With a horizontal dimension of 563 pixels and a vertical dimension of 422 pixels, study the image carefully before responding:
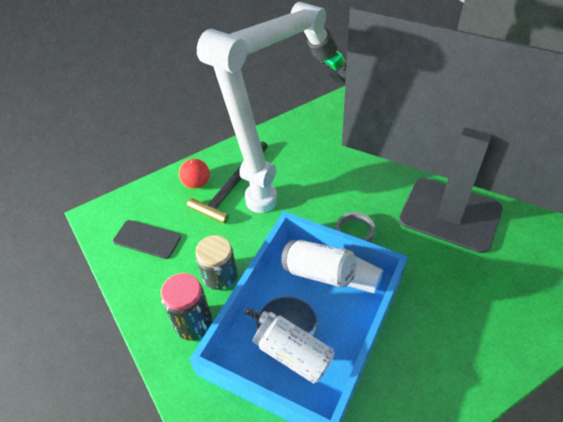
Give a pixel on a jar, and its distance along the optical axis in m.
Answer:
[319,262], 1.047 m

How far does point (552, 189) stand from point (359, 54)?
1.599 feet

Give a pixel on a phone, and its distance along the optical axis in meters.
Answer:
[147,239], 1.265 meters

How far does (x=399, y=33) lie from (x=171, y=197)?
697 mm

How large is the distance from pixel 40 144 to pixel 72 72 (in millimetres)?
584

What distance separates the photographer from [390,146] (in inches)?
47.40

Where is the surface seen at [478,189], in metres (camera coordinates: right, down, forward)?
(0.502, -0.055, 1.327)

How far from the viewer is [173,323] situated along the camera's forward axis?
3.447 feet

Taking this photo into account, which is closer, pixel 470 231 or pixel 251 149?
pixel 251 149

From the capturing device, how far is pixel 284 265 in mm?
1110

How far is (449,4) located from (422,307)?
2668 millimetres

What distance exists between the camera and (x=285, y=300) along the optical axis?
110.8 centimetres

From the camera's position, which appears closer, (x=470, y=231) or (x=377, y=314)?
(x=377, y=314)

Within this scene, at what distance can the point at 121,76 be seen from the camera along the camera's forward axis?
9.571 ft

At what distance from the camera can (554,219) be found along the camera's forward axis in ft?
4.126

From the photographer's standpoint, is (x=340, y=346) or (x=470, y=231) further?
(x=470, y=231)

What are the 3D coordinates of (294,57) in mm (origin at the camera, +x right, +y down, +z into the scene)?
(72, -867, 2952)

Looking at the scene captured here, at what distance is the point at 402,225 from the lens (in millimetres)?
1263

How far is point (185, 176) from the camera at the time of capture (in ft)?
4.342
